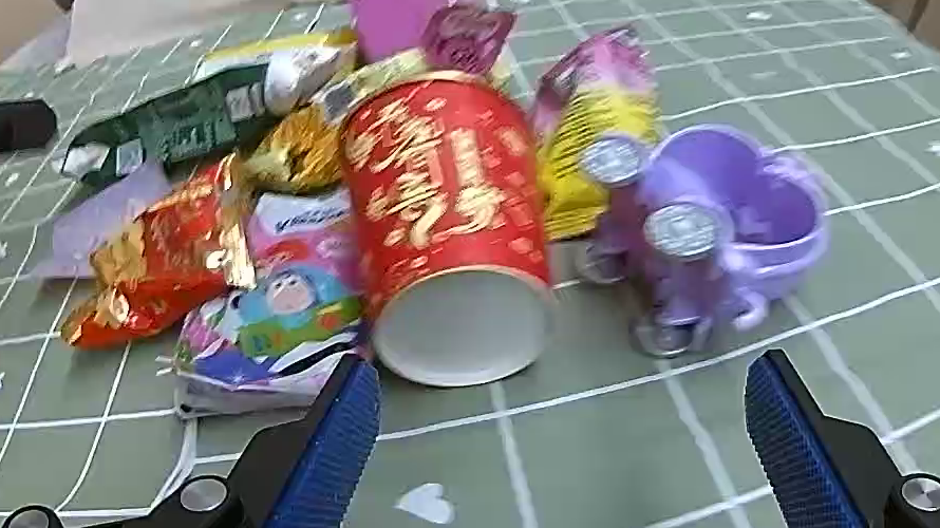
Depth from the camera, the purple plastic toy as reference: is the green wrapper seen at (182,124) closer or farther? farther
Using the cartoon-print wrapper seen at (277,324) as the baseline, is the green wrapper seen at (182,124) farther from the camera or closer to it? farther
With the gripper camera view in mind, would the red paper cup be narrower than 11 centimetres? yes
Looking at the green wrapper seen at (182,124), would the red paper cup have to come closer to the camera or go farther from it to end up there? farther
